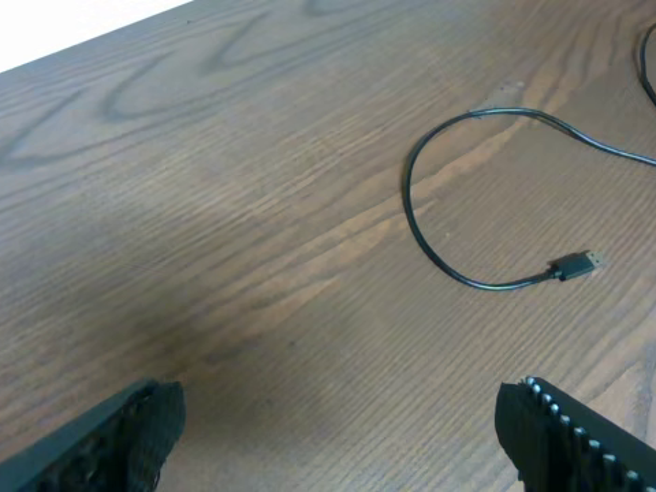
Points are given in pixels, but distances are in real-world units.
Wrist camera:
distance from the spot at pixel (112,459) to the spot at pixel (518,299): 290 millimeters
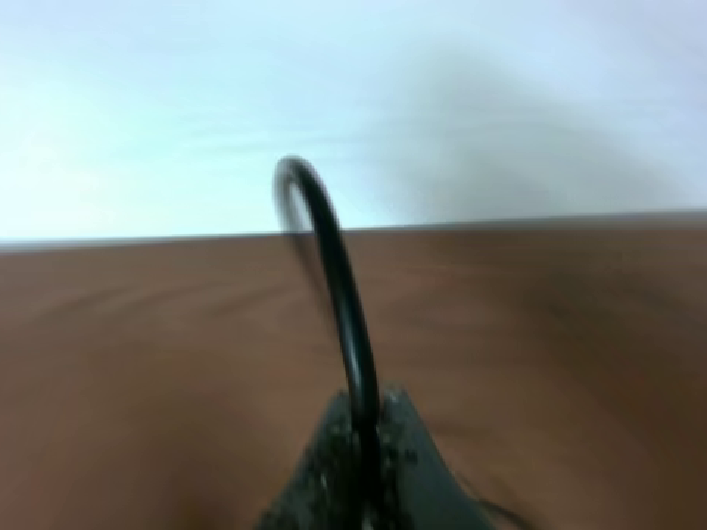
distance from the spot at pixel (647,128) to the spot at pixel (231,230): 436 millimeters
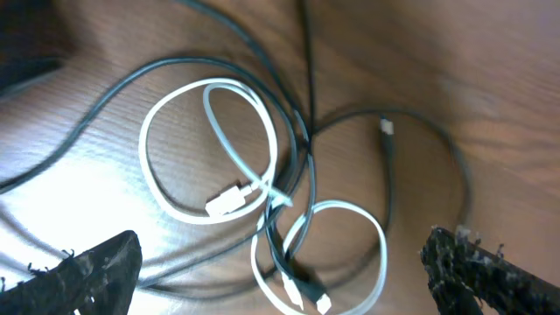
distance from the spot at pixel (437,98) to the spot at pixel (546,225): 223 millimeters
